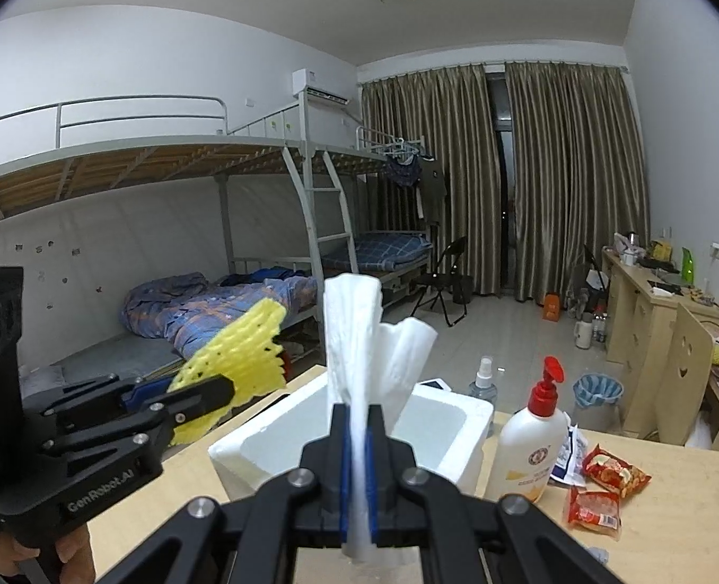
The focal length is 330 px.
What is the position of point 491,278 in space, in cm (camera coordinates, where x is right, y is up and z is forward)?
(144.8, 17.4, 339.0)

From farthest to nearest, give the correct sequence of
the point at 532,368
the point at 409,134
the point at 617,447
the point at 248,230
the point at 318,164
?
the point at 409,134 → the point at 248,230 → the point at 318,164 → the point at 532,368 → the point at 617,447

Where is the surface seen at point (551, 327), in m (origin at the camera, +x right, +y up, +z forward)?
(1.713, -0.276, 2.538)

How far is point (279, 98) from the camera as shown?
275.5 cm

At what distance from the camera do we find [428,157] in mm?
3364

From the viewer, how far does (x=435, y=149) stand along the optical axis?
338.1cm

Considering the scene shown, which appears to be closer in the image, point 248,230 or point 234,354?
point 234,354

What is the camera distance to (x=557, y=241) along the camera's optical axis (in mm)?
2860

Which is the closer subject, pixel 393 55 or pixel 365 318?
pixel 365 318

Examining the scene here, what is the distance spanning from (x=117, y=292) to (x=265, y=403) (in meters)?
1.927

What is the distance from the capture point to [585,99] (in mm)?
2291

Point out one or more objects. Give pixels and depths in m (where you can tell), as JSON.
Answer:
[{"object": "box", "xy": [456, 419]}, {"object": "folded white tissue sheet", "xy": [356, 329], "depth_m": 0.124}, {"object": "counter", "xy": [674, 525]}, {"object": "lotion bottle", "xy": [533, 445], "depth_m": 0.242}]

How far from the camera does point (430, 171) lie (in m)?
3.197

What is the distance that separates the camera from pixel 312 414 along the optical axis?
11.36 inches

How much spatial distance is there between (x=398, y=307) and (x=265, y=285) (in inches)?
70.68

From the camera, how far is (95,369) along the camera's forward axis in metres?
1.243

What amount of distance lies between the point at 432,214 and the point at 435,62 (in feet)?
6.373

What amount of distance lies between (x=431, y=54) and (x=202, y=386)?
4267 millimetres
